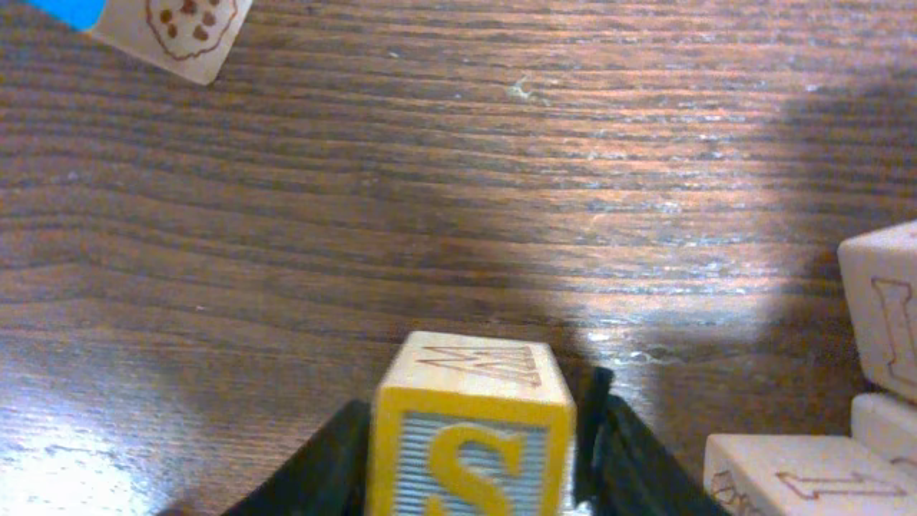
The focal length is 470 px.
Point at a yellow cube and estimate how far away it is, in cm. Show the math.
Pixel: (473, 407)
Opposite edges: (373, 422), (572, 432)
Apparent size = √((572 − 373)² + (432 − 422)²) = 199 px
Physical size ≈ 3.0 cm
Depth = focal length × physical size ÷ apparent size = 470 × 3.0 ÷ 199 = 7.1 cm
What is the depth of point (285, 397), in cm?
10.5
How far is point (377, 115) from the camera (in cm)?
9.7
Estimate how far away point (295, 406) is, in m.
0.10
